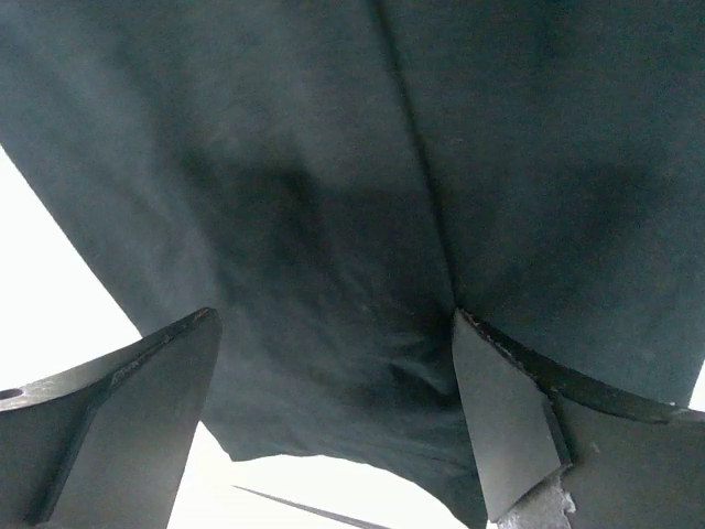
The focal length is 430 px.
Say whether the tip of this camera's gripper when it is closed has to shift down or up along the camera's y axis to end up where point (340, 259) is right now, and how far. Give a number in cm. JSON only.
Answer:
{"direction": "up", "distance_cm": 2.0}

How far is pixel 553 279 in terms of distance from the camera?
129mm

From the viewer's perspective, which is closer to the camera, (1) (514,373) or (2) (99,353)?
(1) (514,373)

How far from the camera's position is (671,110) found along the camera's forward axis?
96 mm

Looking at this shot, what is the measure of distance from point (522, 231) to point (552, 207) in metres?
0.010

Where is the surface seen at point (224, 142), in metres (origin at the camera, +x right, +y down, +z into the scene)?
(-0.039, -0.039, 0.130)

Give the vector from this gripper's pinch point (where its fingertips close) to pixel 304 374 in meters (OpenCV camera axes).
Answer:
(-0.014, 0.027, 0.032)

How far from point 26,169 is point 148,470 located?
0.403 ft

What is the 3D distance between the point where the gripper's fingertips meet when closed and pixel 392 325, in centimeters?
2.0

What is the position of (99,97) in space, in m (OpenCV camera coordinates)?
(-0.079, -0.054, 0.133)

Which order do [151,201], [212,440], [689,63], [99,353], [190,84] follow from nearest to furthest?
[689,63] → [190,84] → [151,201] → [99,353] → [212,440]

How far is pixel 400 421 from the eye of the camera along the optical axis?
6.99 inches

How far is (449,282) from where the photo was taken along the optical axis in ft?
0.448

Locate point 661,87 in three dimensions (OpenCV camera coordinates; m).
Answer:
(0.068, -0.040, 0.093)

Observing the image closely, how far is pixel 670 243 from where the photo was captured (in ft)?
0.372

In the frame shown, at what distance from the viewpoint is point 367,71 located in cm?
10.5

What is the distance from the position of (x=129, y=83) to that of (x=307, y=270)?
0.259 ft

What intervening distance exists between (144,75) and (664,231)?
15.0 centimetres

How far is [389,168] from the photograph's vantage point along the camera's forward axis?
120mm

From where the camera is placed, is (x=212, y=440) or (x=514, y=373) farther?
(x=212, y=440)

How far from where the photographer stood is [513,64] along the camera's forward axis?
0.099m

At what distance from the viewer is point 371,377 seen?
0.172 m

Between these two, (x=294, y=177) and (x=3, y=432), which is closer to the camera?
(x=3, y=432)

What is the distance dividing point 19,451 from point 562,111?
0.407 feet

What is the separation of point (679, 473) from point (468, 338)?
0.078 meters

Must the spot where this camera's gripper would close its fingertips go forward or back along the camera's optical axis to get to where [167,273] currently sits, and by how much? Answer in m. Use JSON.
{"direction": "forward", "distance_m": 0.025}

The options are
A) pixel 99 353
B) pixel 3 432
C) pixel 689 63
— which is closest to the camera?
pixel 3 432
